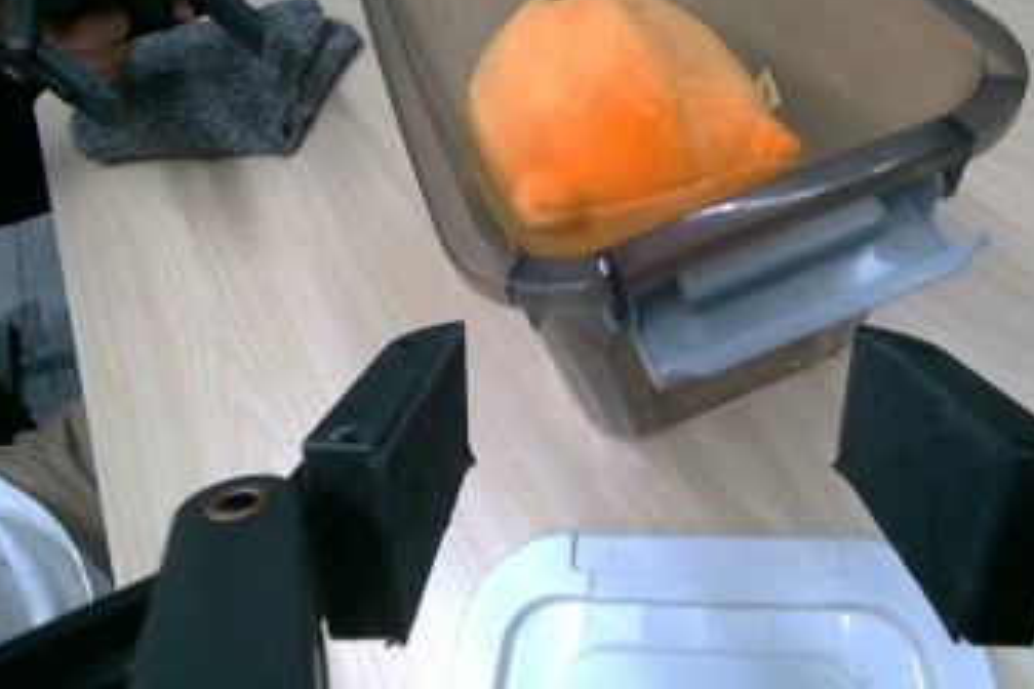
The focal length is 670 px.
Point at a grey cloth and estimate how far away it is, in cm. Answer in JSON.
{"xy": [223, 99], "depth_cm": 41.7}
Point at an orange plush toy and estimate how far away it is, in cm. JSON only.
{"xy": [626, 127], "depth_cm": 23.0}
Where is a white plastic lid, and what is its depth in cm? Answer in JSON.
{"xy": [601, 610], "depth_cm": 23.4}
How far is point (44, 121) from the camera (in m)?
0.494
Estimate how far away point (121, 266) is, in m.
0.386
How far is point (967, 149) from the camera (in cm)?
16.4
